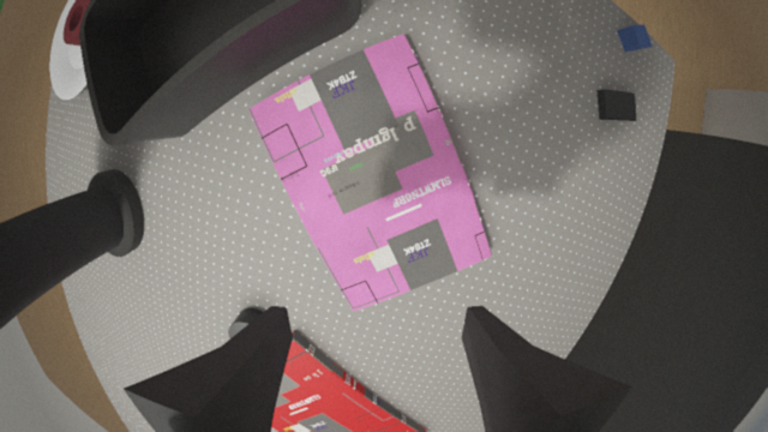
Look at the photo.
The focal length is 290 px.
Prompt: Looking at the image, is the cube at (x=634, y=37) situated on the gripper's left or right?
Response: Pretty sure it's right.

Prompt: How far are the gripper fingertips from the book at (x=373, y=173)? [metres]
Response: The gap is 0.116 m.

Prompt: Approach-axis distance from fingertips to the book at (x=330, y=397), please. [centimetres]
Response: Approx. 10.9 cm.

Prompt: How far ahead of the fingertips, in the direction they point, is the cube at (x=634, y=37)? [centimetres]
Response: About 9.8 cm, forward only.

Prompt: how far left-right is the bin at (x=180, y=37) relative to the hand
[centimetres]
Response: My estimate is 16.5 cm to the left.

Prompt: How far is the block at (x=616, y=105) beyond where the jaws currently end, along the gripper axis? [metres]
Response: The block at (x=616, y=105) is 0.104 m ahead.

